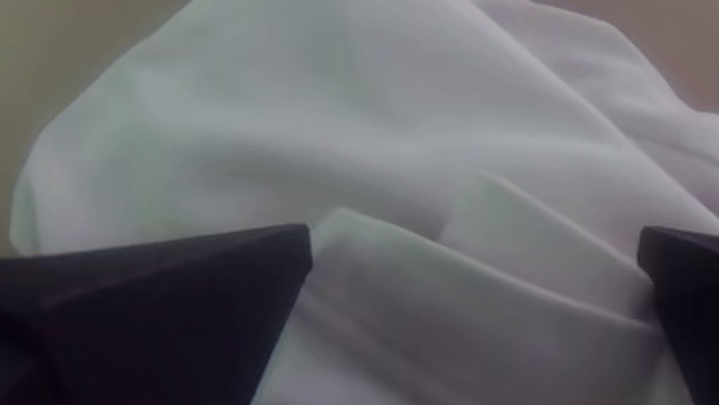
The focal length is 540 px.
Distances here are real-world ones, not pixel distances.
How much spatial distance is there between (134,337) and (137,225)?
0.120m

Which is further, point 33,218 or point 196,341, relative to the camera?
point 33,218

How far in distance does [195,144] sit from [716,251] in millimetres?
149

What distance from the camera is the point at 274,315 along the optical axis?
0.325ft

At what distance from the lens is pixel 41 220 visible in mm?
177

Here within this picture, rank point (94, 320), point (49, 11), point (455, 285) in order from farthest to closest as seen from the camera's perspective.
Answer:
point (49, 11) → point (455, 285) → point (94, 320)

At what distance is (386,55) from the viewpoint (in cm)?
16.1

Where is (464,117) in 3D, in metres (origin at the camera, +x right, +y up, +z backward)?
(0.030, 0.024, -0.148)

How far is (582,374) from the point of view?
0.098 m

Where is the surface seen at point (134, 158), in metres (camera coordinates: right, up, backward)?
(-0.081, 0.012, -0.179)

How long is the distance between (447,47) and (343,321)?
8.9cm

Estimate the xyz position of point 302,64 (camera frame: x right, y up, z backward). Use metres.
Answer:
(-0.019, 0.043, -0.168)

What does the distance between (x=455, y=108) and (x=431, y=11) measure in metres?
0.035

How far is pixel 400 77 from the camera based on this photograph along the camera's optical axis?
15.8cm

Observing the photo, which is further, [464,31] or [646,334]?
[464,31]

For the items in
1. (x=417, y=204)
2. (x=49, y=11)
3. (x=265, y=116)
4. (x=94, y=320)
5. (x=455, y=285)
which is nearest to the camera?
(x=94, y=320)

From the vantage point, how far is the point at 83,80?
245 mm

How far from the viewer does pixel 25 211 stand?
188mm

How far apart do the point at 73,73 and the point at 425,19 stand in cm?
19.4

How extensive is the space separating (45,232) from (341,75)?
4.92 inches

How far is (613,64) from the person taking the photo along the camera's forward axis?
6.97 inches

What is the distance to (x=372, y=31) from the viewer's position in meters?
0.163

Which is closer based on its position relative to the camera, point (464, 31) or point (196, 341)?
point (196, 341)
